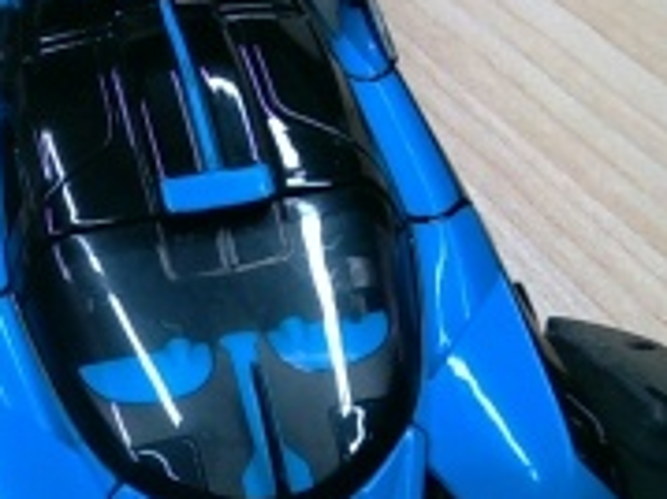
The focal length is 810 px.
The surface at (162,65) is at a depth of 8 cm.
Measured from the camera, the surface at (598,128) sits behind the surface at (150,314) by 7 cm.
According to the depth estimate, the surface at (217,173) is 8 cm from the camera.
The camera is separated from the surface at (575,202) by 14 cm.
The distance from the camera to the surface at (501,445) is 8 cm.
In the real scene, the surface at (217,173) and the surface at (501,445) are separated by 4 cm, point to point.
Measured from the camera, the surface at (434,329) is 8 cm away.
